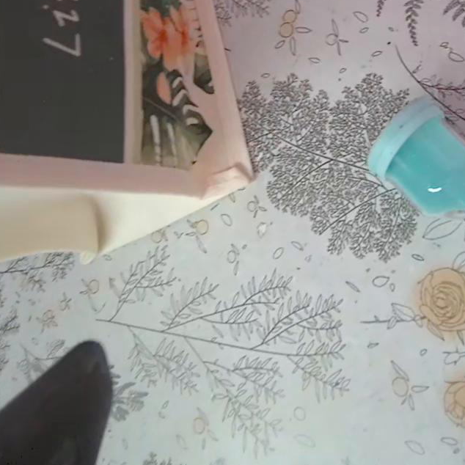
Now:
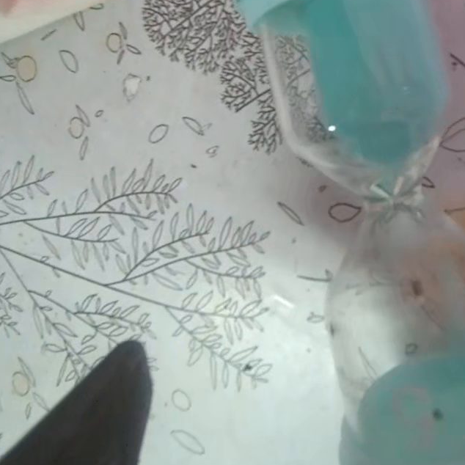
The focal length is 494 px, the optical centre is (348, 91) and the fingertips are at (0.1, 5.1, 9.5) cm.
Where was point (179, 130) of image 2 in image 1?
[289, 249]
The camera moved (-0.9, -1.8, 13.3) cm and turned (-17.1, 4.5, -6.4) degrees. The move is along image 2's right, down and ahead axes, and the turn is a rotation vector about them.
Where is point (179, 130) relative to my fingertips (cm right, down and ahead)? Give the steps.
Same point in image 1: (289, 249)
Lens distortion: small
Without the rotation = (289, 249) rotated by (17.1, -4.5, 6.4) degrees = (244, 88)
Shift in x = 244 - 179 = 65 px
Pixels from centre = 244 - 348 = -104 px
Depth = (focal length * move right - pixels from centre * move ahead) / shift = (494 * (-0.9) - (-104) * 13.3) / 65 = (-444.6 - (-1383.2)) / 65 = 938.6 / 65 = 14.4 cm
Right of the camera = (x - centre x) * depth / focal length = (179 - 348) * 14.4 / 494 = -4.9 cm
Down from the camera = (y - centre y) * depth / focal length = (130 - 91) * 14.4 / 494 = 1.1 cm
Offset = (right, down, depth) - fingertips = (-4.9, 1.1, 14.4) - (0.1, 5.1, 9.5) = (-5.0, -4.0, 4.9) cm
Between the fingers? no
